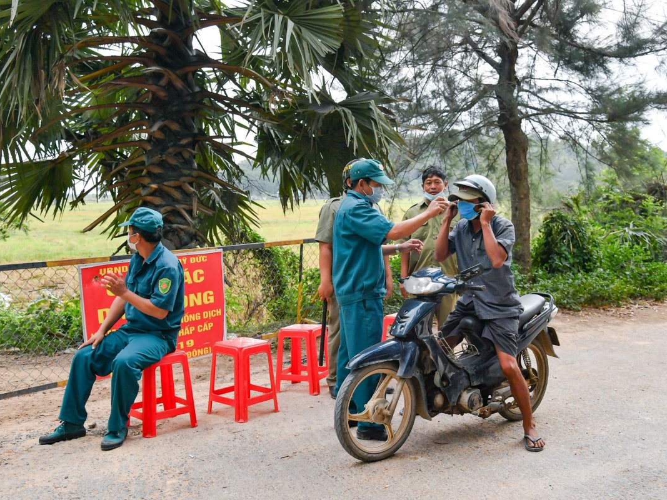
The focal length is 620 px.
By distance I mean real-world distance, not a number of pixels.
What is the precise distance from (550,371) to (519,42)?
542cm

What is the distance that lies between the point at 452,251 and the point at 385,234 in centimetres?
61

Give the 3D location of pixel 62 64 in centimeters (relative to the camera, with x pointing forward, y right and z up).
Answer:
(541, -235, 161)

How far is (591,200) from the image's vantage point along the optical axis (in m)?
13.2

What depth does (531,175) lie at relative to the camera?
1199 centimetres

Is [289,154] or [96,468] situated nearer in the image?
[96,468]

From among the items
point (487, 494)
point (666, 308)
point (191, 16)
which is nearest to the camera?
point (487, 494)

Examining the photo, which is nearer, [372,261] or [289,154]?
[372,261]

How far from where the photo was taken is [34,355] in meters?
7.08

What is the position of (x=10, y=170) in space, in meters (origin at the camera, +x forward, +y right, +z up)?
(7.19, -3.72, 0.92)

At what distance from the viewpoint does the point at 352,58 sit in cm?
749

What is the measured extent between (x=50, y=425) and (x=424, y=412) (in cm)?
292

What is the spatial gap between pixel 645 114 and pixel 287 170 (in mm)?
5502

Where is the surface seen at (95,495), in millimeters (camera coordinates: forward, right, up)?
(3509, -1341, -1381)

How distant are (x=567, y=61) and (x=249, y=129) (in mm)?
5337

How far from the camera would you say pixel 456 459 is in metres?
3.92

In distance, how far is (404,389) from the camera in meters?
3.91

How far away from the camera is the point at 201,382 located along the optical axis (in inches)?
242

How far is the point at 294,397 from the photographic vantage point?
5.44 metres

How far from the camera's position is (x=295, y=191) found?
837cm

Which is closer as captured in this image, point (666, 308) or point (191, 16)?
point (191, 16)

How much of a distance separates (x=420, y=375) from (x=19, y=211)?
18.3ft

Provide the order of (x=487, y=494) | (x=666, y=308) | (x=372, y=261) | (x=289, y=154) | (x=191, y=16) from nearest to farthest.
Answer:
(x=487, y=494) → (x=372, y=261) → (x=191, y=16) → (x=289, y=154) → (x=666, y=308)
